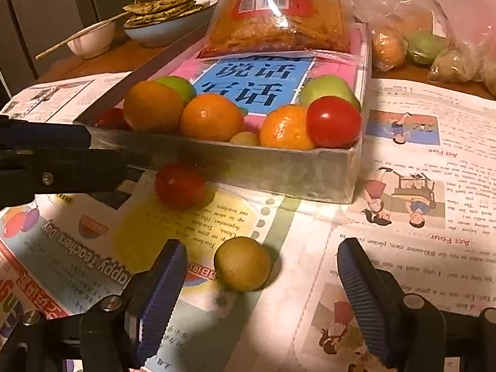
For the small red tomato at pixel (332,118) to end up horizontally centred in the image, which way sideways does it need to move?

left

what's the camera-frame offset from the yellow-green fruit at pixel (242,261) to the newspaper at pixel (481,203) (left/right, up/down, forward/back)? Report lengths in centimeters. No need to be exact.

right: 15 cm, then up: 2 cm, then forward: 3 cm

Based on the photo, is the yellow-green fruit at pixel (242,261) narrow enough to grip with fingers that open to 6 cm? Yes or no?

yes

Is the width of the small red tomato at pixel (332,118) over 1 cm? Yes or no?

yes

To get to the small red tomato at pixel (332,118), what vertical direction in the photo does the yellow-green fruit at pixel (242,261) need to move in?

up

